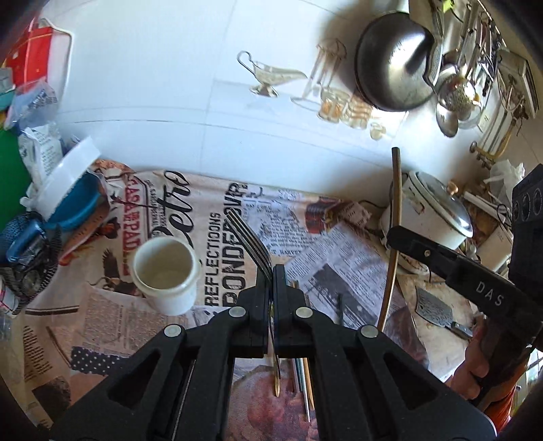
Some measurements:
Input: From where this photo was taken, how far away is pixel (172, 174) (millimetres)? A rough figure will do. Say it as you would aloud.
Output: three hundred ninety-two millimetres
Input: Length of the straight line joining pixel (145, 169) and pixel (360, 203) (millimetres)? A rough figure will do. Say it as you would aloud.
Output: five hundred sixty-six millimetres
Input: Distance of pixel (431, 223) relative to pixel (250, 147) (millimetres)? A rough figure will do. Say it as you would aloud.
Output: four hundred forty-seven millimetres
